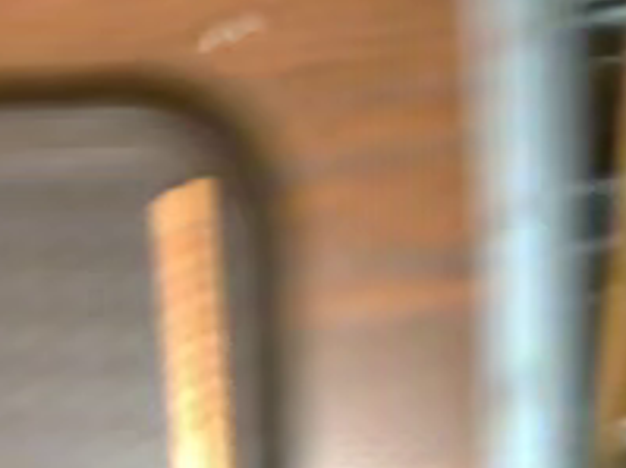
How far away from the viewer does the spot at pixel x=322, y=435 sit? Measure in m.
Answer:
0.305
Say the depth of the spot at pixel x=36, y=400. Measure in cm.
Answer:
31.9
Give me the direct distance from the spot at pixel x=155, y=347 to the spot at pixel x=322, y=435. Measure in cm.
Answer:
5.6
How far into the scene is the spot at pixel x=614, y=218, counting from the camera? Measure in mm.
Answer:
270
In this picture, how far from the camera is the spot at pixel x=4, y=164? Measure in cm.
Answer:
31.6
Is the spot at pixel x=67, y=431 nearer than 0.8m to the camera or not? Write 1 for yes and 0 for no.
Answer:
1
